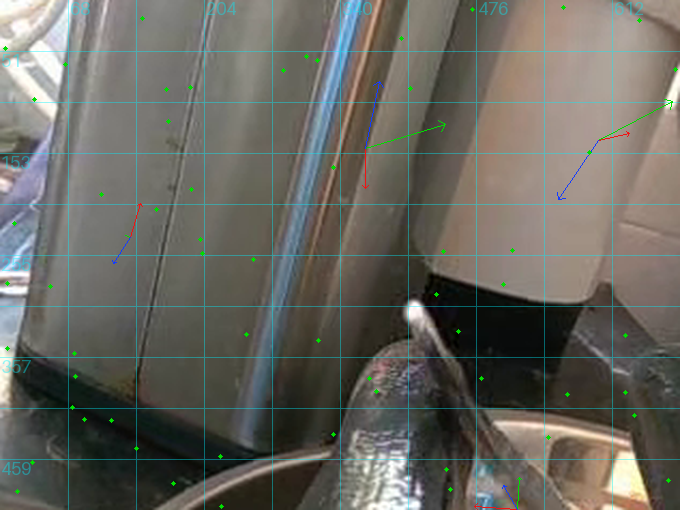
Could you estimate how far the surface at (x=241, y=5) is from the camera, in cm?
approx. 23.4cm
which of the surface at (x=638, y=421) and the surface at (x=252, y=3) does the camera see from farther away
the surface at (x=252, y=3)
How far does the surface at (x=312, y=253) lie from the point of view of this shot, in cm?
approx. 24.9cm
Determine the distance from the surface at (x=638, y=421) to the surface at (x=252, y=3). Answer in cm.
approx. 17.5cm
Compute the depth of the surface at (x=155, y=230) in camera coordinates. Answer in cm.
approx. 25.6cm
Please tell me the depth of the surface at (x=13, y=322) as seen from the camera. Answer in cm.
approx. 32.2cm
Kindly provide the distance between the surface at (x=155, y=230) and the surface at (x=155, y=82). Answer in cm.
approx. 4.2cm
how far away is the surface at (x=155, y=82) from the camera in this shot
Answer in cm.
approx. 24.7cm
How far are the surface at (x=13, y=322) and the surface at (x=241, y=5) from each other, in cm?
approx. 15.5cm
